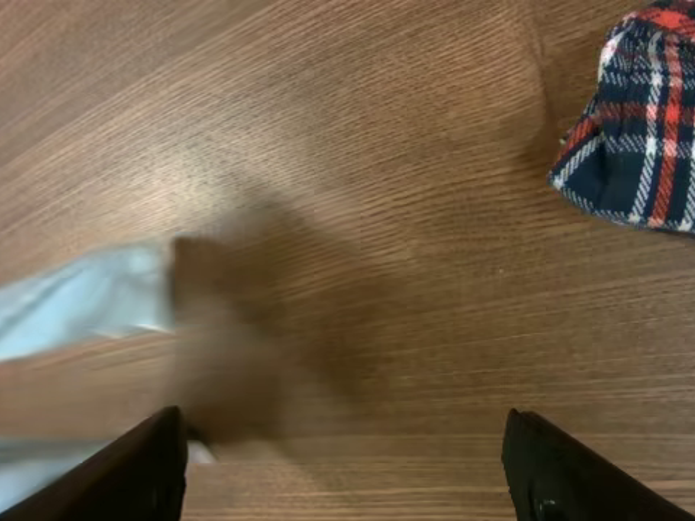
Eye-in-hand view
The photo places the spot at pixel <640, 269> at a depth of 19.2 centimeters.
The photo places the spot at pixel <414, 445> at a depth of 25.0 centimeters.
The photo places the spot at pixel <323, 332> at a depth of 26.1 centimeters.
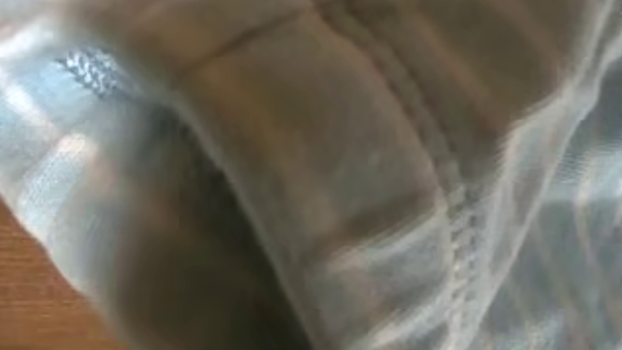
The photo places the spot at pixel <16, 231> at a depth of 19.4 centimeters.
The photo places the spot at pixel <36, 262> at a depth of 20.6 centimeters.
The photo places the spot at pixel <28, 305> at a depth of 21.9 centimeters.
